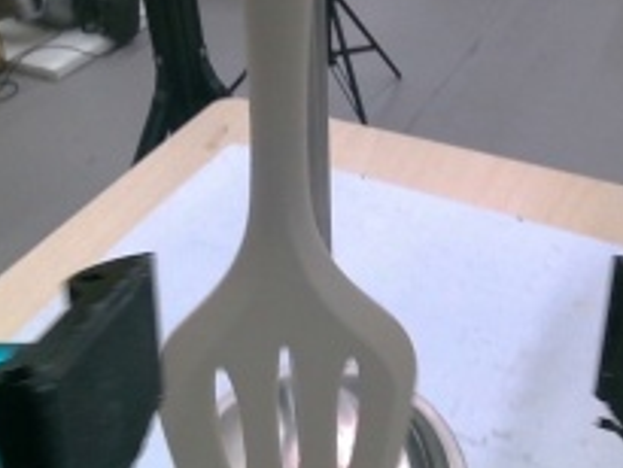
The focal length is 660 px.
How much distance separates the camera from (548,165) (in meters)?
1.662

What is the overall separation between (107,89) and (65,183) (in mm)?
503

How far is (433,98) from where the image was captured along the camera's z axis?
1955 mm

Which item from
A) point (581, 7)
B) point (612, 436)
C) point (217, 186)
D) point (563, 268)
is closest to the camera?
point (612, 436)

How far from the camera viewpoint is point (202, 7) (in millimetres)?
2550

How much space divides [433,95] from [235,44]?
73.5cm

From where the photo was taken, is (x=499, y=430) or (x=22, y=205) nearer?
(x=499, y=430)

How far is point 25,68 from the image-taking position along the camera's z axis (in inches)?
84.35

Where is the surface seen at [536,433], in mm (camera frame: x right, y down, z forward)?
(120, 107, 346)

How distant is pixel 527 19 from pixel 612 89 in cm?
54.5

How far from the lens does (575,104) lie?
189.4cm

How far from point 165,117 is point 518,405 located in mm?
1185

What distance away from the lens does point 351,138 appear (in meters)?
0.608

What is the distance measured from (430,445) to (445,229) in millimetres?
186

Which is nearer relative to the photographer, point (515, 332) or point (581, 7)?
point (515, 332)

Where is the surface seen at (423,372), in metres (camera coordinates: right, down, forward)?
(0.066, 0.081, 0.380)

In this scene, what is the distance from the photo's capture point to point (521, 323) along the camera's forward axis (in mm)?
407

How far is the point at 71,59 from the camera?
2150mm

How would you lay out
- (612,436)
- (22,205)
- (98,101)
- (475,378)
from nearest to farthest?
(612,436), (475,378), (22,205), (98,101)

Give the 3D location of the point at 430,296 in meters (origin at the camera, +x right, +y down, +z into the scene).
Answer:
(0.077, 0.041, 0.429)

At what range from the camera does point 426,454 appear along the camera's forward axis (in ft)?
1.095

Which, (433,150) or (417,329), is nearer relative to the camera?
(417,329)

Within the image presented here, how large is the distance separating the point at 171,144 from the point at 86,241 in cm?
14.9
